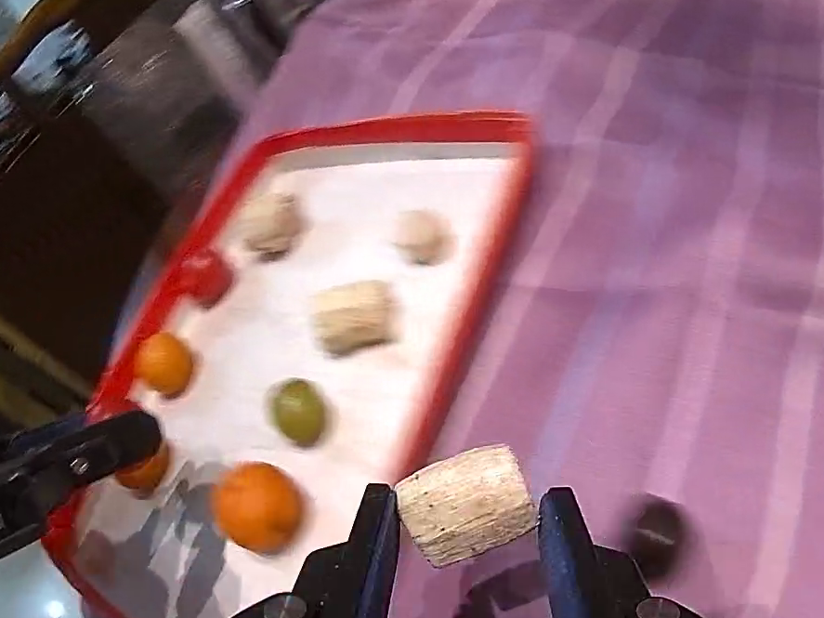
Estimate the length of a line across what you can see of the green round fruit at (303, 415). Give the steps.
Actual size ~ 2.8 cm
Edge pixels: (276, 388), (322, 434)
Size in pixels = sqrt((322 - 276)**2 + (434 - 388)**2) = 65 px
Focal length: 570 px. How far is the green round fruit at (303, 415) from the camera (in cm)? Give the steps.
Distance from the camera = focal length * actual size / size in pixels = 570 * 2.8 / 65 = 24.6 cm
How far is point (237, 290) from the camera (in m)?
0.32
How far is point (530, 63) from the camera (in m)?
0.32
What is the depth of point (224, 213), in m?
0.34
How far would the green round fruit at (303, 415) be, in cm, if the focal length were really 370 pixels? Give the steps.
Distance from the camera = focal length * actual size / size in pixels = 370 * 2.8 / 65 = 15.9 cm
